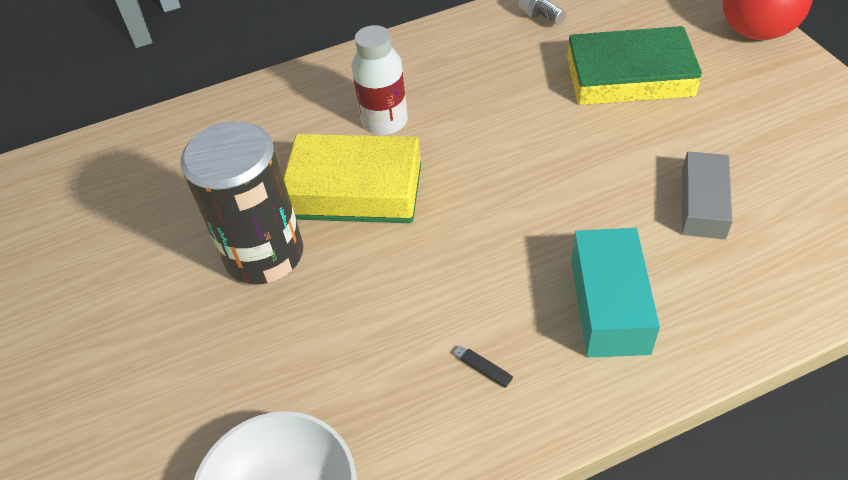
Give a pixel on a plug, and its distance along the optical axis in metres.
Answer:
(484, 366), 0.565 metres

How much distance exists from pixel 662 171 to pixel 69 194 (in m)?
0.52

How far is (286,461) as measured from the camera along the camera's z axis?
0.53 m

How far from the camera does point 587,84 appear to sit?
713 millimetres

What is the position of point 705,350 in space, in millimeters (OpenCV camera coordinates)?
(202, 79, 566)

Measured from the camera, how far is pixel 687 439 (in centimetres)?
139.5

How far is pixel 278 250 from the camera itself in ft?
1.98

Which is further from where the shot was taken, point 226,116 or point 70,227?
point 226,116

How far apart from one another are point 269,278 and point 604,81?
345 millimetres

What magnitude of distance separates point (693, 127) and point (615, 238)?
18.4 cm

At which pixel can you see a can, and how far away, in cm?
[243, 201], 55.0 cm

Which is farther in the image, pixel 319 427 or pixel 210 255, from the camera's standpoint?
pixel 210 255

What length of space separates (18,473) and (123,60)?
1.85 meters

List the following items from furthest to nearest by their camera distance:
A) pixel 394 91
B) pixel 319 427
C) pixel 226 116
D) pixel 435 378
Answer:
pixel 226 116 > pixel 394 91 > pixel 435 378 > pixel 319 427

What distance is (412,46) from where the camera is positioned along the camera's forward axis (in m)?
0.81

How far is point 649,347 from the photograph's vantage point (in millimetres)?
559

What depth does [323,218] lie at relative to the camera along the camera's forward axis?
2.178ft

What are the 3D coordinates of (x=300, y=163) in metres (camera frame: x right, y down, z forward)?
(-0.104, -0.064, 0.663)

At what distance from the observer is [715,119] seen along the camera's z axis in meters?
0.71
